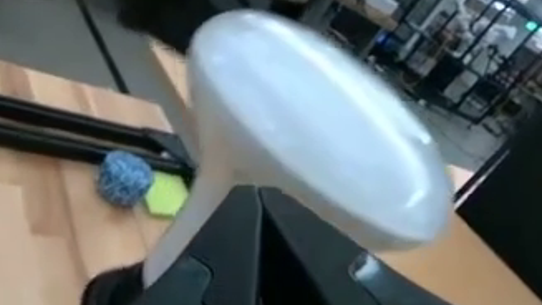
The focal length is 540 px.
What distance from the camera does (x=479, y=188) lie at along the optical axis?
1.336 m

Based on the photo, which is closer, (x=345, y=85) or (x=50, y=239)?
(x=345, y=85)

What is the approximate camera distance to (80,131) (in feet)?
2.046

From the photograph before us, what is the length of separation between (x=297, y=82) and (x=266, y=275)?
0.070 metres

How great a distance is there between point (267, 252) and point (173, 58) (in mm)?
944

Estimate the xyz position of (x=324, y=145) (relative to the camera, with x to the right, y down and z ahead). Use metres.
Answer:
(0.013, -0.002, 0.139)

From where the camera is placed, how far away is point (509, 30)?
5263mm

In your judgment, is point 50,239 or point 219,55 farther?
point 50,239

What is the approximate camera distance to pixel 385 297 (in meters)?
0.065

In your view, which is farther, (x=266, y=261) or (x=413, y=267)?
(x=413, y=267)

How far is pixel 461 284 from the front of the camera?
3.279ft

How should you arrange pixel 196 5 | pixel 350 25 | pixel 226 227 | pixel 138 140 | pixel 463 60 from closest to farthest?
pixel 226 227
pixel 196 5
pixel 138 140
pixel 350 25
pixel 463 60

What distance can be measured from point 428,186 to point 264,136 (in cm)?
4.9

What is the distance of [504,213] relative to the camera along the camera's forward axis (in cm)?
128.1

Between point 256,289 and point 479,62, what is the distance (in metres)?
5.748

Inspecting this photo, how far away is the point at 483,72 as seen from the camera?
5386mm

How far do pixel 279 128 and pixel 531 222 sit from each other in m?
1.244

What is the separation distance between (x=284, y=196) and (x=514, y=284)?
1201 millimetres

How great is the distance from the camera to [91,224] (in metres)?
0.535

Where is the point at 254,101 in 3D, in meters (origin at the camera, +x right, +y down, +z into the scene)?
(-0.005, -0.013, 0.137)

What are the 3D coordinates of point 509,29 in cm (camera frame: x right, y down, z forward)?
(223.1, -117.7, 526.0)

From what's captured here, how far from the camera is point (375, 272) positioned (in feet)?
0.236

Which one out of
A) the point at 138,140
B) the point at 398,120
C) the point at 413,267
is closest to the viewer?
the point at 398,120
